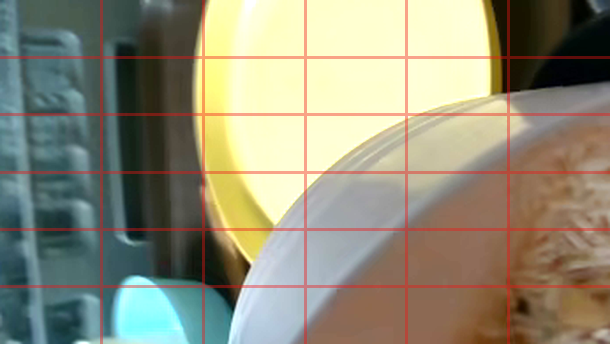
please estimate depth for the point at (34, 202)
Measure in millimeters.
375 mm

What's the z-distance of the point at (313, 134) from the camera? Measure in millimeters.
280 mm

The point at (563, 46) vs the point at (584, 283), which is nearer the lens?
the point at (584, 283)

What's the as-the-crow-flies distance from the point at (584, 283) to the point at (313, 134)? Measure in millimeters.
163 mm

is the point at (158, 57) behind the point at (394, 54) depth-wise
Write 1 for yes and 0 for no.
1

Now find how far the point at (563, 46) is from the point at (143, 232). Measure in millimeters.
329 mm

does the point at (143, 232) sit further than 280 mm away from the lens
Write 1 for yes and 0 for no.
1

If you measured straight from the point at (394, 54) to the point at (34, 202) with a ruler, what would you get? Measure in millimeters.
270 mm

